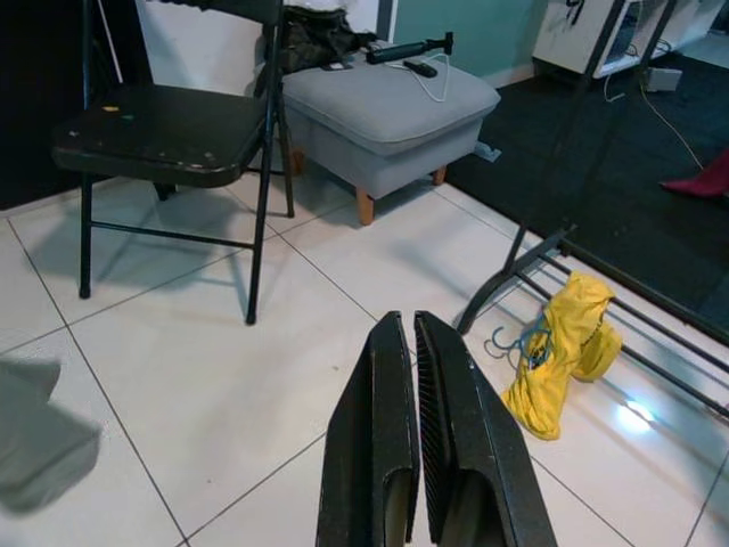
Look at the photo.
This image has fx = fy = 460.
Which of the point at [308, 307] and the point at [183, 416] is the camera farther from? The point at [308, 307] is farther.
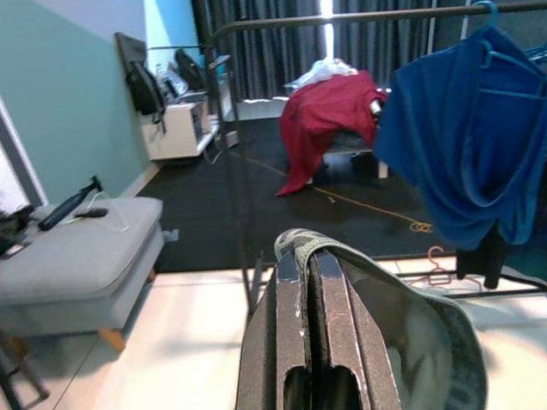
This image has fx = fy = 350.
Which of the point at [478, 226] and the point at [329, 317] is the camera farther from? The point at [478, 226] is farther.
